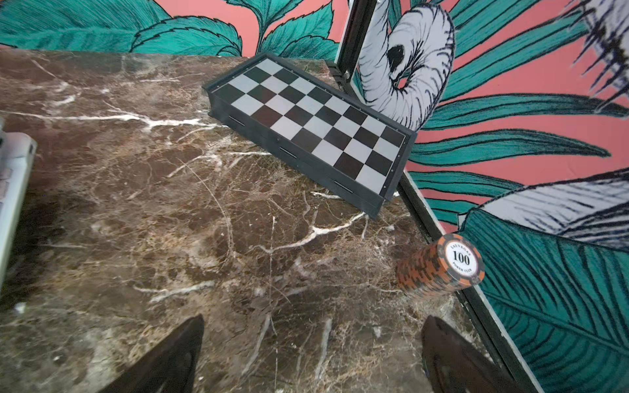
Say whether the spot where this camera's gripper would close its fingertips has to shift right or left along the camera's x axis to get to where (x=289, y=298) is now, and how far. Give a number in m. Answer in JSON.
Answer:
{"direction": "left", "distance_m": 0.020}

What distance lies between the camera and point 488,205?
27.2 centimetres

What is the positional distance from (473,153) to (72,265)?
0.425 m

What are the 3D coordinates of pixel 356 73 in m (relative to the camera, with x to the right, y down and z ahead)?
(0.091, -0.240, 0.441)

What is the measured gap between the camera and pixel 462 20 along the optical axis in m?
0.263

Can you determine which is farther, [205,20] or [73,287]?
[205,20]

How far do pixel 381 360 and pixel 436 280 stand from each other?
0.079m

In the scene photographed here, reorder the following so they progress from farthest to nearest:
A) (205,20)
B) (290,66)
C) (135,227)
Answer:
(205,20), (290,66), (135,227)

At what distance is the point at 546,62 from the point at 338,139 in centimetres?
20.3

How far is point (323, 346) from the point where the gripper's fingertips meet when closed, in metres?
0.109

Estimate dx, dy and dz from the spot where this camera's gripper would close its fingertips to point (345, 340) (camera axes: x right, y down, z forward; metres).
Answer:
(0.029, 0.061, 0.095)

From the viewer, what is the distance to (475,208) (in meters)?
0.287

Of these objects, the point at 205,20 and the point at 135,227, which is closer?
the point at 135,227

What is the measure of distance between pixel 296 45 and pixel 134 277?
1.411 feet

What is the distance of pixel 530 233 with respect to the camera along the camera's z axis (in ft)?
0.779

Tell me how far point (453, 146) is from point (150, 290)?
374mm

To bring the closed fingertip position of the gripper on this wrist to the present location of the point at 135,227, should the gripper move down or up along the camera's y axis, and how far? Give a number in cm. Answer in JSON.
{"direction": "up", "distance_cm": 2.9}

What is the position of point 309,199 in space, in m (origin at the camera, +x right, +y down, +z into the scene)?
(-0.003, -0.003, 0.257)

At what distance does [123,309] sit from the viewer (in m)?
0.170

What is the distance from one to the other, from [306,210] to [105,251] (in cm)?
18.3

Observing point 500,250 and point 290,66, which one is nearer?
point 500,250

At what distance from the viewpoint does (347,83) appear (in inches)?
17.80

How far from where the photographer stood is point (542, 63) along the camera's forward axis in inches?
8.23

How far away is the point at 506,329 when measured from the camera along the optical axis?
272 mm

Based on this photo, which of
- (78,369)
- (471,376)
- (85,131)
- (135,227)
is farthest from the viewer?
(85,131)

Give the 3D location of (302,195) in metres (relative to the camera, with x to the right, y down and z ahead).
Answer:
(-0.010, -0.007, 0.258)

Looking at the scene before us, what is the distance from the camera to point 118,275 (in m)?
0.181
